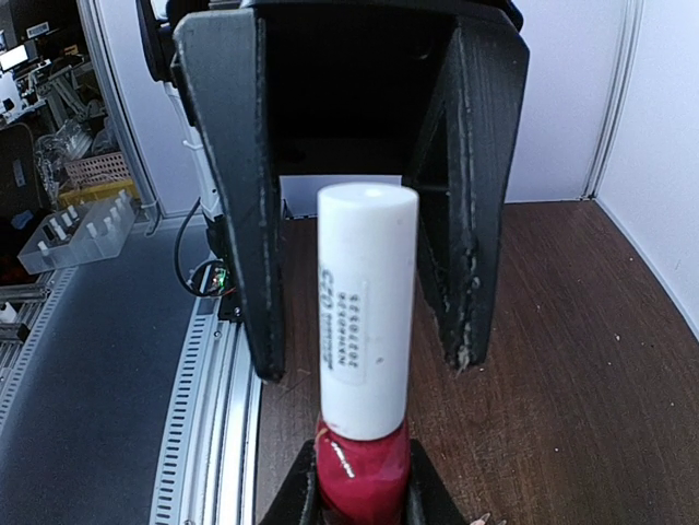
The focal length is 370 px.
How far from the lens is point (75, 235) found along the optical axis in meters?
0.632

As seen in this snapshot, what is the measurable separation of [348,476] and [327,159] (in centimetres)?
9.8

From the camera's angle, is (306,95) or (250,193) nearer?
(250,193)

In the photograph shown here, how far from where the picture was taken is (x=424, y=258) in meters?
0.107

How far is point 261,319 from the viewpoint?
0.215 feet

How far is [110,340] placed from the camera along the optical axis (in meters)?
0.506

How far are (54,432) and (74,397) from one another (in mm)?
67

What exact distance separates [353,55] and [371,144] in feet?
0.126

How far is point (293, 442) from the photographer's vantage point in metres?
0.396

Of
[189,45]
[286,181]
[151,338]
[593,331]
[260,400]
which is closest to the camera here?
[189,45]

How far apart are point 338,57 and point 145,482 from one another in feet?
1.589

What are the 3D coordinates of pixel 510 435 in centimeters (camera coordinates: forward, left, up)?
(38.0, -18.5, -20.8)

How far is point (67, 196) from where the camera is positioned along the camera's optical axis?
2.430 ft

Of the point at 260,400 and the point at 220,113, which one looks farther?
the point at 260,400

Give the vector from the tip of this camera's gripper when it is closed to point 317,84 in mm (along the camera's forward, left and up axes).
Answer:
(3, 12, 103)

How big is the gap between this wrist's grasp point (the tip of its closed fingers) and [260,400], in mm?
386

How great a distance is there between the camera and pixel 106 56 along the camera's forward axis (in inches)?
19.48

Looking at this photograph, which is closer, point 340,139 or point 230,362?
point 340,139

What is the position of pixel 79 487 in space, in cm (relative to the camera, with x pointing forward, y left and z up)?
(32.7, 36.0, -29.6)

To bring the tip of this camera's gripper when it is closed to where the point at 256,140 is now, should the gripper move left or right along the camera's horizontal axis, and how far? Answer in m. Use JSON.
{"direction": "left", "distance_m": 0.020}

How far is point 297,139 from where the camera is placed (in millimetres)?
115

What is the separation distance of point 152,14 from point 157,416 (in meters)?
0.482

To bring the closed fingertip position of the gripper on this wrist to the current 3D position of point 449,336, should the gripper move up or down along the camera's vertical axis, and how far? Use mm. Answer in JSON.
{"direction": "up", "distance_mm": 38}

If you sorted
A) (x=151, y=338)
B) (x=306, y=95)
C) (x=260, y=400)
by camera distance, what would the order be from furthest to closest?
(x=151, y=338)
(x=260, y=400)
(x=306, y=95)

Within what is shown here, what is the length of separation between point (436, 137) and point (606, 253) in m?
0.682

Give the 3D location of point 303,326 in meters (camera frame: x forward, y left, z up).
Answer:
(0.524, 0.074, -0.095)

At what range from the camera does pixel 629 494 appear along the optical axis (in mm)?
293
